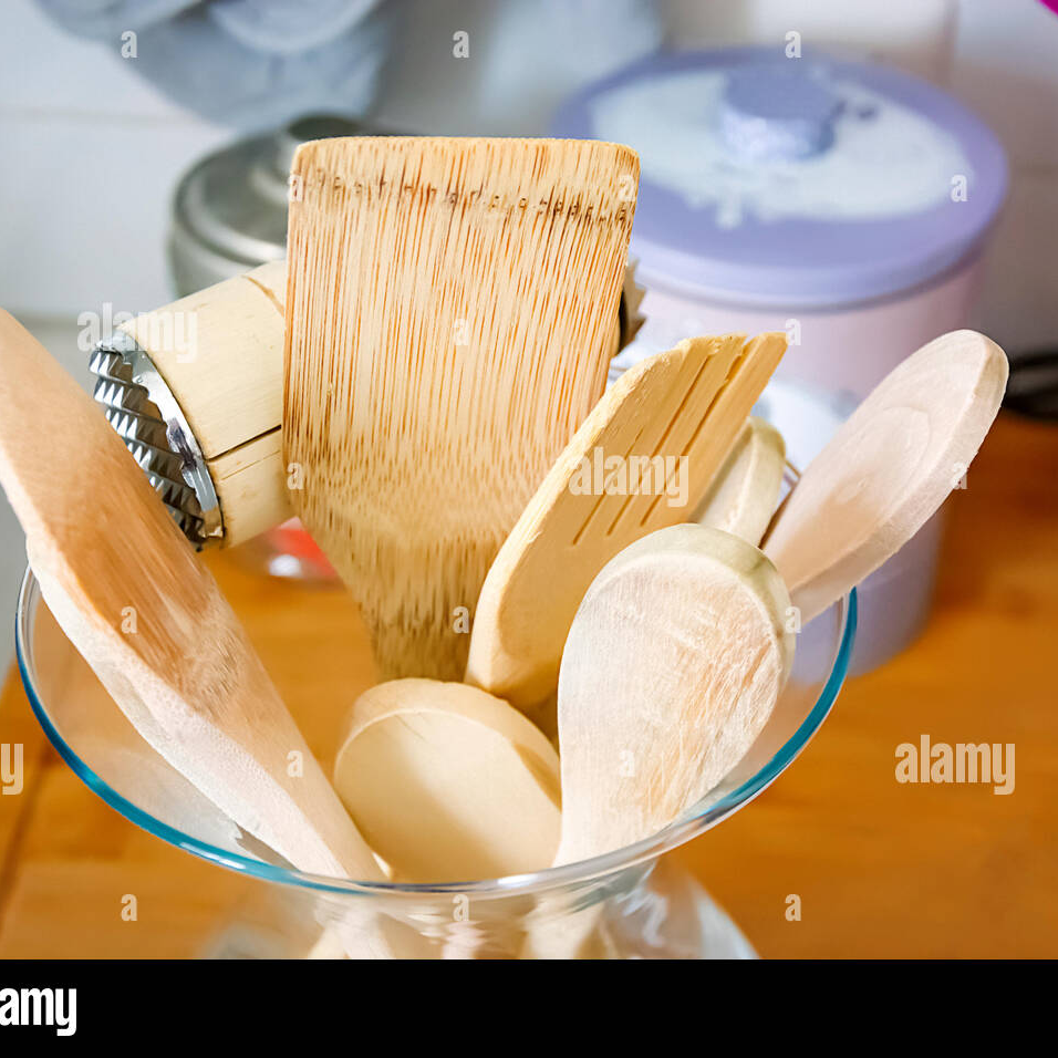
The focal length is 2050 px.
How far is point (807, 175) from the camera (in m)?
0.565
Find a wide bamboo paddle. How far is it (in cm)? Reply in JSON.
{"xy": [149, 604], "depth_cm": 34.1}
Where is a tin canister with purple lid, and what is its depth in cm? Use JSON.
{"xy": [805, 238], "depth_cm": 54.4}
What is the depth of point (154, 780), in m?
0.386
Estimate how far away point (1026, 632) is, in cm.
64.5
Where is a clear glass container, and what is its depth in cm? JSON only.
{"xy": [428, 911], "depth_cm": 36.7}
